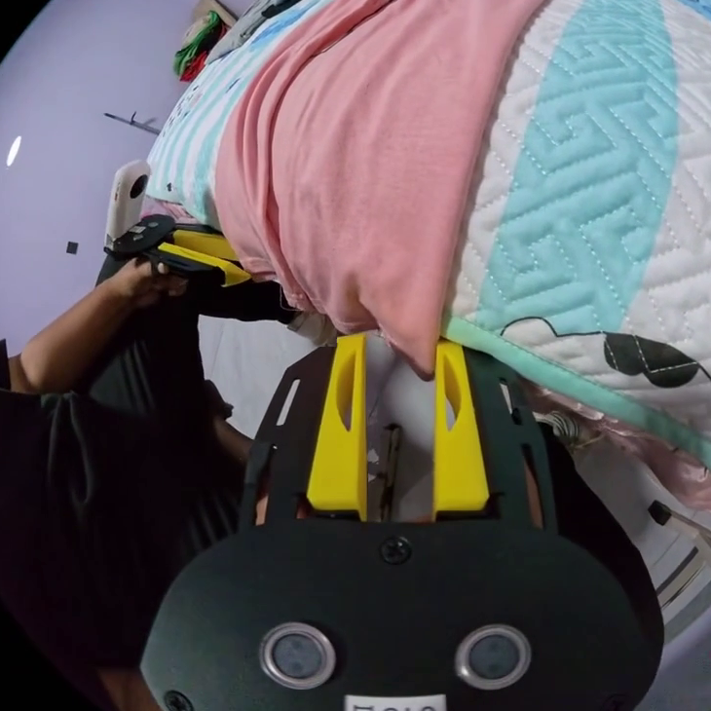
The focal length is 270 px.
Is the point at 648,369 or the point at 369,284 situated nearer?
the point at 648,369

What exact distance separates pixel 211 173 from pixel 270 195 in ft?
0.466

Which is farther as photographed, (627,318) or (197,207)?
(197,207)

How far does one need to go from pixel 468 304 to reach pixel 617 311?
0.057 metres

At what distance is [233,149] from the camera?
18.1 cm

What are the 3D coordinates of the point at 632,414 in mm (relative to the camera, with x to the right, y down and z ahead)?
(106, 25, 70)

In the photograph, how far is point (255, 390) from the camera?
952mm

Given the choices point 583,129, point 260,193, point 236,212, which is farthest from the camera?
point 236,212

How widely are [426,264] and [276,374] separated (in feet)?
2.709

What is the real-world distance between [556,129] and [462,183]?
40 millimetres

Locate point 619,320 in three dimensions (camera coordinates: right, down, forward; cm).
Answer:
(8.3, -1.0, 6.0)

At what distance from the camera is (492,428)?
7.3cm

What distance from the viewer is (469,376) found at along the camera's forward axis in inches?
3.60

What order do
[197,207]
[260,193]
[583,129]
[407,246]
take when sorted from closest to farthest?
[583,129]
[407,246]
[260,193]
[197,207]

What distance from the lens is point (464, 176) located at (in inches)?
3.14

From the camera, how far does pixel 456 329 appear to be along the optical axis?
11.2cm

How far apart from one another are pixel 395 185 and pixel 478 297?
0.185 feet

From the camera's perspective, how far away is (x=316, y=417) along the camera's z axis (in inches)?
3.33

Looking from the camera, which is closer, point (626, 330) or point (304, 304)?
point (626, 330)

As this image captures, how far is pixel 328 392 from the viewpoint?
0.092 m

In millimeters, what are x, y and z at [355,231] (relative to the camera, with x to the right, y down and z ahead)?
(-2, -57, 120)

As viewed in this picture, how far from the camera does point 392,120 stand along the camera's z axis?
0.090 m

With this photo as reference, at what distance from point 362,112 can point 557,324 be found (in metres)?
0.125
